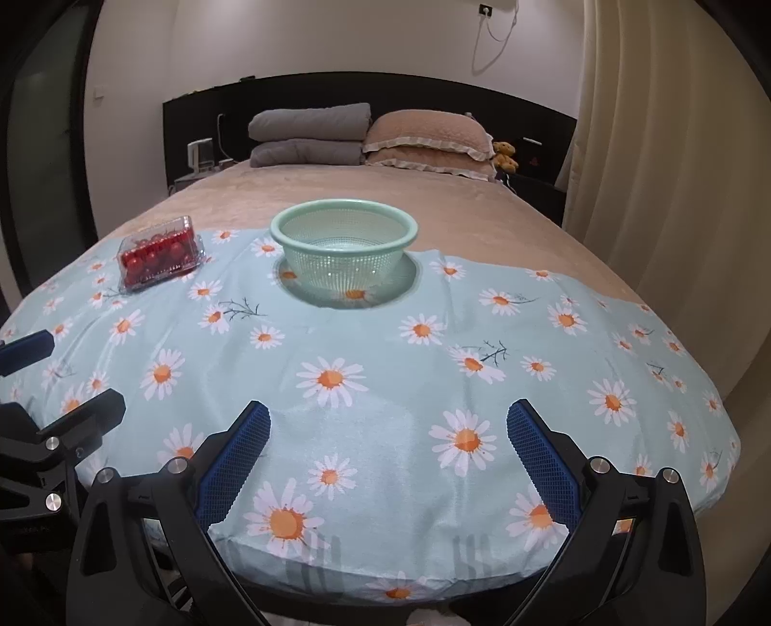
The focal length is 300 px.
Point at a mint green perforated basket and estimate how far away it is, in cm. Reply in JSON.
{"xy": [325, 233], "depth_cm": 49.0}
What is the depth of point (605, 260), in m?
1.171
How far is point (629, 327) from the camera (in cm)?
39.8
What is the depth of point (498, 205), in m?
0.891
